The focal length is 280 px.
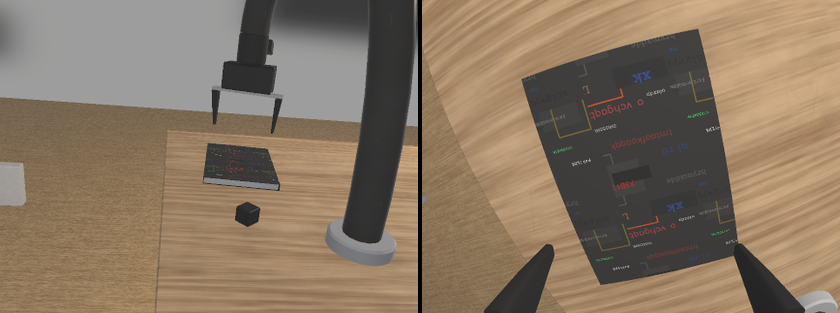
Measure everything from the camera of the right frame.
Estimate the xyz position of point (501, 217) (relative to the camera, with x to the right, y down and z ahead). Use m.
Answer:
(-0.127, 0.059, 0.254)

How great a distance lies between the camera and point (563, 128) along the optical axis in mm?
212

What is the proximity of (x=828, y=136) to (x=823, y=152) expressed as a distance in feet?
0.06

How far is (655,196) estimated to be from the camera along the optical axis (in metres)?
0.23

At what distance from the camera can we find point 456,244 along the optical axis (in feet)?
4.65

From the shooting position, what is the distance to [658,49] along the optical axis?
19.1 centimetres

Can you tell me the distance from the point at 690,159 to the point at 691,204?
0.127 feet

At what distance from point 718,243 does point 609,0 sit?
0.22 metres

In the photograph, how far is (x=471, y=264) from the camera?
4.773ft

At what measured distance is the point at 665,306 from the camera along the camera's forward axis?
281 millimetres

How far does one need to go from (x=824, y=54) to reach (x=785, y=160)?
10.2cm

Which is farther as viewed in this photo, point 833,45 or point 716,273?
point 716,273

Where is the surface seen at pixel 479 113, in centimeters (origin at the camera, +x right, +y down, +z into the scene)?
(-13.4, -3.7, 22.3)

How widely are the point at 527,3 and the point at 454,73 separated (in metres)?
0.09

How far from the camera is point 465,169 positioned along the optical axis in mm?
1265

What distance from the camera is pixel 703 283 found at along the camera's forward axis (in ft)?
0.88

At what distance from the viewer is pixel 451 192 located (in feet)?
4.29

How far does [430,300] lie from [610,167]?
2.37m

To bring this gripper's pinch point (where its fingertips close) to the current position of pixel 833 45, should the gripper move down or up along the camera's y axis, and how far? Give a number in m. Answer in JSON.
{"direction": "up", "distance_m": 0.155}

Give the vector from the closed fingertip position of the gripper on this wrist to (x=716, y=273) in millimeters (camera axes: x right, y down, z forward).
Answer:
(80, 65, 107)

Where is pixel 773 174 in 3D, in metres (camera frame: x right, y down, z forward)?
(0.126, 0.016, 0.230)
